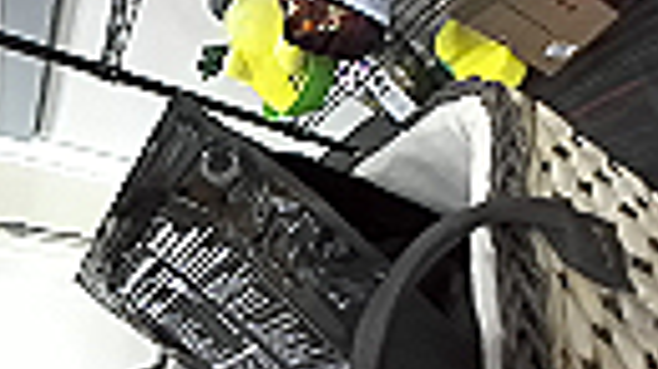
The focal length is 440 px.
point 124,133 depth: 163 centimeters
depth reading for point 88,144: 165 centimeters
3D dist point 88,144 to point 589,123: 163 centimeters
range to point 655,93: 99 centimeters
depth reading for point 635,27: 86 centimeters
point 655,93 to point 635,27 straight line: 20 centimeters
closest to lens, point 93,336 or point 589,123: point 589,123
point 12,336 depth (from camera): 252 centimeters
